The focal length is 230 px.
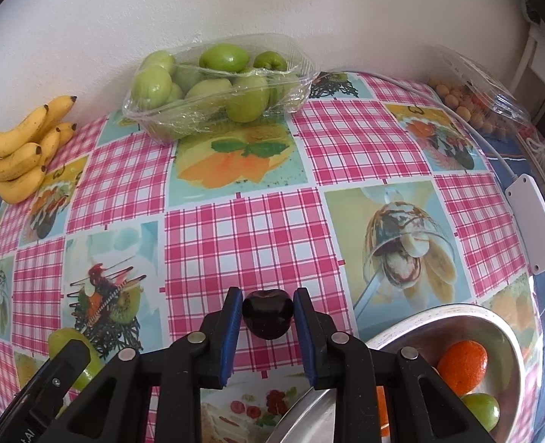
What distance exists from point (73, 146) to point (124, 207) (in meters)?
0.19

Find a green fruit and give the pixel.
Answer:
[483, 412]

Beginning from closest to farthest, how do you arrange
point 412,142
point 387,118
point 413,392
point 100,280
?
point 413,392 → point 100,280 → point 412,142 → point 387,118

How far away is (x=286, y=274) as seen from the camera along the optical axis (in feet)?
0.50

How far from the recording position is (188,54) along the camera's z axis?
0.19 meters

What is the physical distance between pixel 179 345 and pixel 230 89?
18.8cm

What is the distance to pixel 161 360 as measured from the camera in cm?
6.5

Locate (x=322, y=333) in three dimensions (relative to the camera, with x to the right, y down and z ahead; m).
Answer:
(0.019, 0.042, 0.079)

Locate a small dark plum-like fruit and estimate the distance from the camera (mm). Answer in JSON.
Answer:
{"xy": [268, 313], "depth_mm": 117}

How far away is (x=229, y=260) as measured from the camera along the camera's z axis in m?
0.16

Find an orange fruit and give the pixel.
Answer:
[464,361]

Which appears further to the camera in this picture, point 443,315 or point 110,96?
point 110,96

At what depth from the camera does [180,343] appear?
0.229 ft

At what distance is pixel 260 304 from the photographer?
0.391 ft

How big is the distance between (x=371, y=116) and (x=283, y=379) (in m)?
0.27

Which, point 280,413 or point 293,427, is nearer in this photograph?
point 293,427

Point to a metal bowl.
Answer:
(462, 316)

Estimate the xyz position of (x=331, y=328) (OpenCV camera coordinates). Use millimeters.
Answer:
(25, 43, 86)

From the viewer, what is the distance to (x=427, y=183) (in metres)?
0.18

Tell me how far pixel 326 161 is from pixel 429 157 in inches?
4.71

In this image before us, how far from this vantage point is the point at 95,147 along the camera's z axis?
0.740 feet
